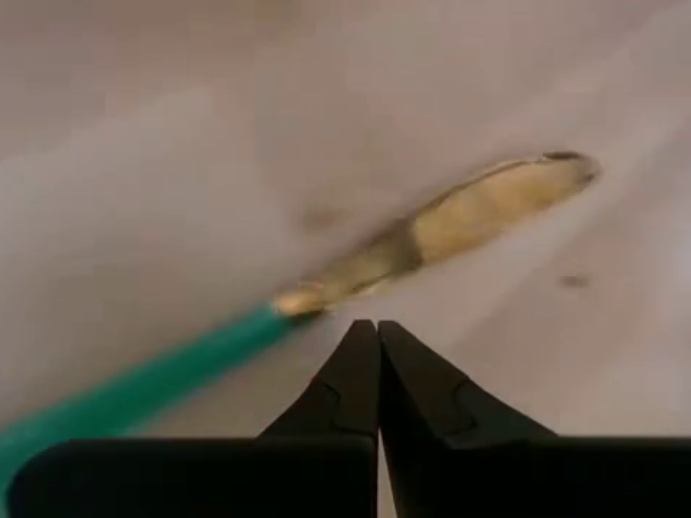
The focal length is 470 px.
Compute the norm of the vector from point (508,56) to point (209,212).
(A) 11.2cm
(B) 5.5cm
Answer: (A) 11.2cm
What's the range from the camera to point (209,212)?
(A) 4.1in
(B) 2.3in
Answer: (A) 4.1in
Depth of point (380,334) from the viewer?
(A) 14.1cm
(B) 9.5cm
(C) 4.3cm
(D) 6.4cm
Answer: (B) 9.5cm
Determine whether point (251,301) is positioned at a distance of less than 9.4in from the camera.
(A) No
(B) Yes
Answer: (B) Yes
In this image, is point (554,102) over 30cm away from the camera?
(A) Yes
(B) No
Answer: (B) No
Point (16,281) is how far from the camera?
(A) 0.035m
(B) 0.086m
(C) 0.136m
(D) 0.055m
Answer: (B) 0.086m
